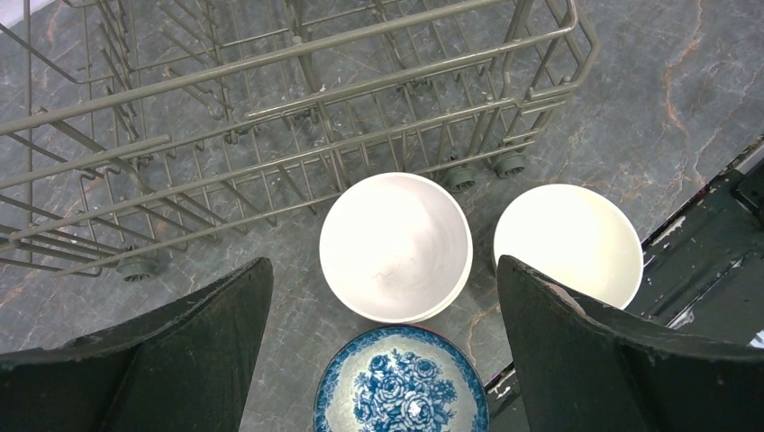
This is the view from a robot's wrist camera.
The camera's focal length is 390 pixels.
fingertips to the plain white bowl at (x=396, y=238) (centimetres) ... 18
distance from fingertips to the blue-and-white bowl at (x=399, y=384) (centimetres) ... 20
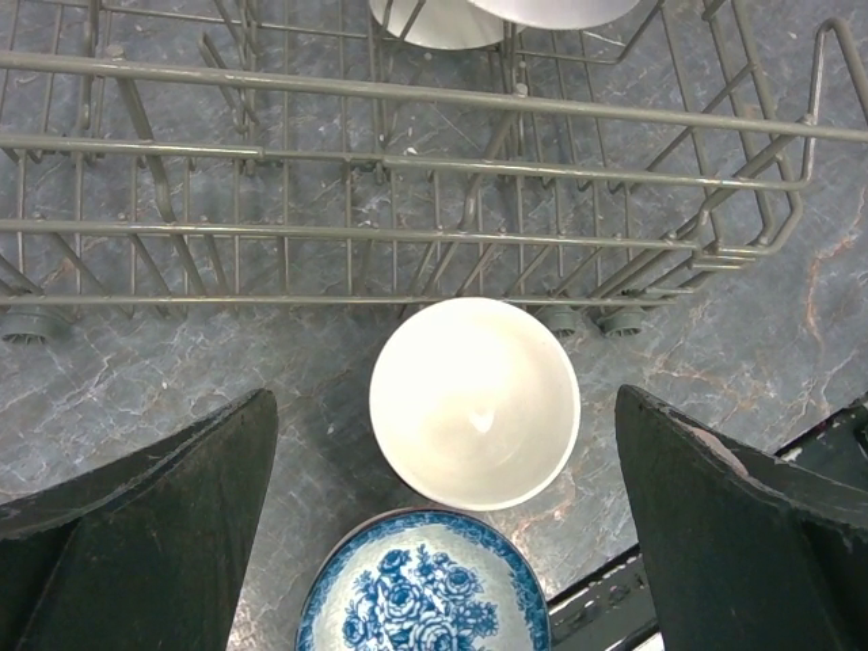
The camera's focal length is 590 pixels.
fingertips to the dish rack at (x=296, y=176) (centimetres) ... 33
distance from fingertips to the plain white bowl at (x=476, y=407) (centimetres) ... 22
